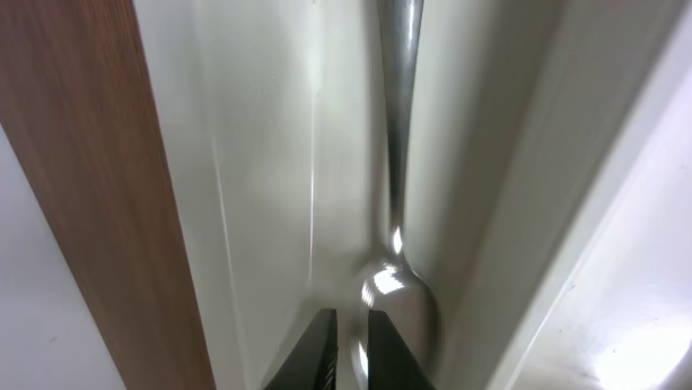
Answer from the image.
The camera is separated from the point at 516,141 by 12.0 cm.
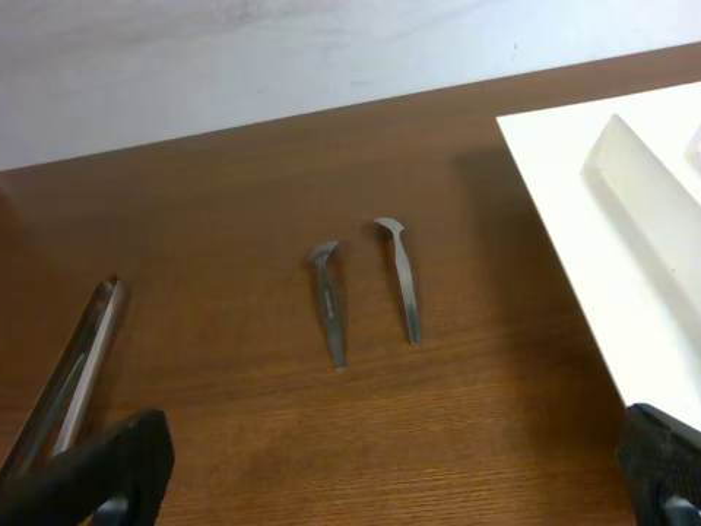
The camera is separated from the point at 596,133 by 36.6 cm.
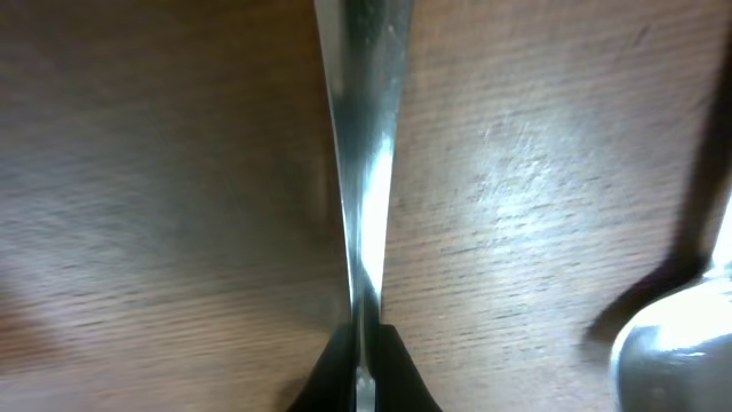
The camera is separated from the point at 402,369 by 6.8 cm.
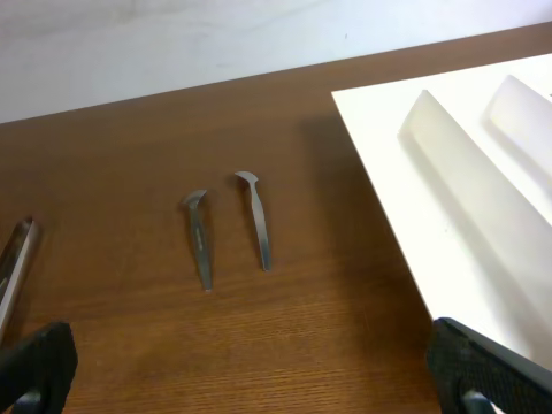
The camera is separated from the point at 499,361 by 7.2 cm.
